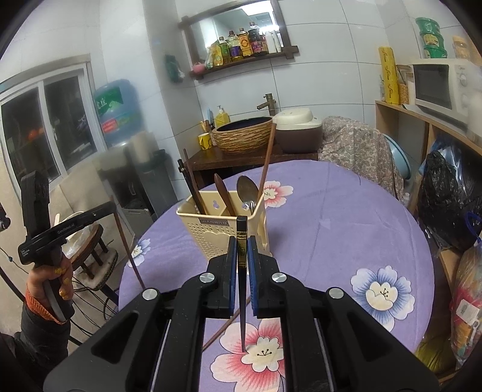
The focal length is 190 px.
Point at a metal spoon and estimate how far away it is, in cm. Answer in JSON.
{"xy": [246, 188], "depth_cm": 29.9}
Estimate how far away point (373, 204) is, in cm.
40.2
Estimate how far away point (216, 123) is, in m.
1.25
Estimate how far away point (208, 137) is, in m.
1.24
